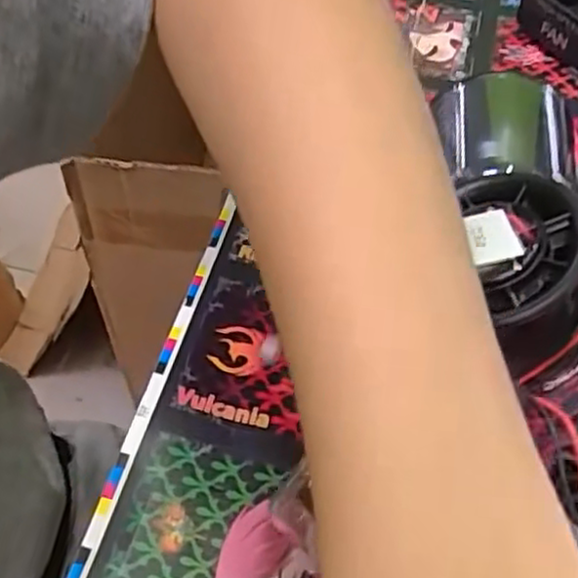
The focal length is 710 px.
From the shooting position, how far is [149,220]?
2.160 ft

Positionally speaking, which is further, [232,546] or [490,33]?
[490,33]

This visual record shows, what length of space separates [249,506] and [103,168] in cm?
45.3

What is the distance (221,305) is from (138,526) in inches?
3.36

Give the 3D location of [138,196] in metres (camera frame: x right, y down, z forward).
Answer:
(-0.135, -0.083, 0.635)

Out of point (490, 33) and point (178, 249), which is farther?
point (178, 249)

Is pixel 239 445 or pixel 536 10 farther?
pixel 536 10

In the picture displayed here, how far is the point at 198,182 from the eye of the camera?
599mm

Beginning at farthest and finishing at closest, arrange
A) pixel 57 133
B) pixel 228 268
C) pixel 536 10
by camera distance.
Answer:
pixel 536 10
pixel 228 268
pixel 57 133

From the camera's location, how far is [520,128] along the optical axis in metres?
0.259

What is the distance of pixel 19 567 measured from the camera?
0.320 m

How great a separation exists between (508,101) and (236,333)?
0.431ft

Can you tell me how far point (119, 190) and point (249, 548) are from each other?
0.470 m

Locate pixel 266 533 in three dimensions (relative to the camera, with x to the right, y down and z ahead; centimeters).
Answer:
(-0.7, 7.5, 22.0)

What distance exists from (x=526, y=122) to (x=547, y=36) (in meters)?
0.110

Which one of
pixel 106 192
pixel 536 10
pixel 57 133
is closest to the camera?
pixel 57 133

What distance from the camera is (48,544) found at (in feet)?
1.082

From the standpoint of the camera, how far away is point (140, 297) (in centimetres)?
74.7

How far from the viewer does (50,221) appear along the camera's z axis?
1.121 m

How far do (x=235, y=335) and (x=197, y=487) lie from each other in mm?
57

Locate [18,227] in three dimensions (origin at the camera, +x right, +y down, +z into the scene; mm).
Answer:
(-431, -100, 1135)

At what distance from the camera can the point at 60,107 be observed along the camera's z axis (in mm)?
204

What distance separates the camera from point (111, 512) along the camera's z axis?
21.8 cm
